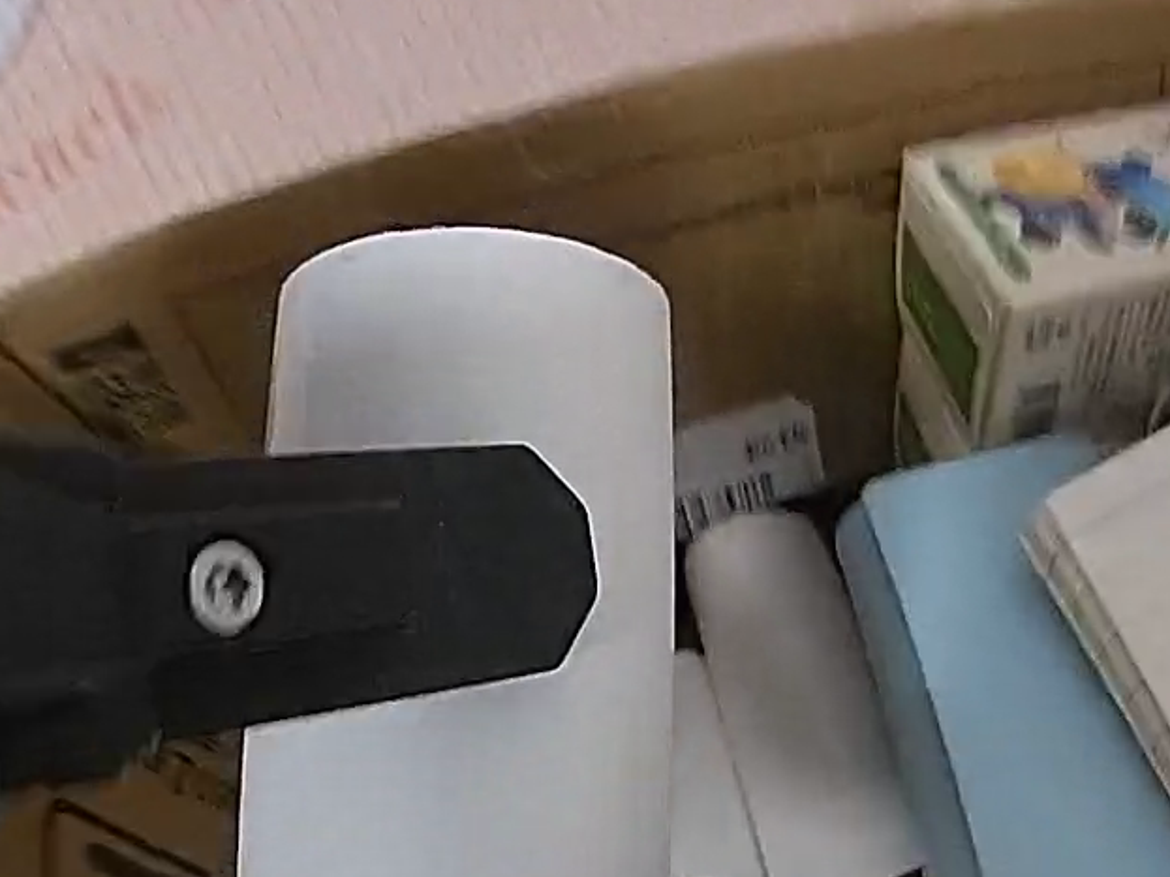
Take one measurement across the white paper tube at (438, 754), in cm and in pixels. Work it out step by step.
Real span ≈ 4.1 cm
Edge pixels: (247, 746), (669, 765)
Span in pixels = √((669 − 247)² + (765 − 746)²) = 422 px
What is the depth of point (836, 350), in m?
0.231
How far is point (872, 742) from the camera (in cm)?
25.6
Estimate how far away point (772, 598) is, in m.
0.271
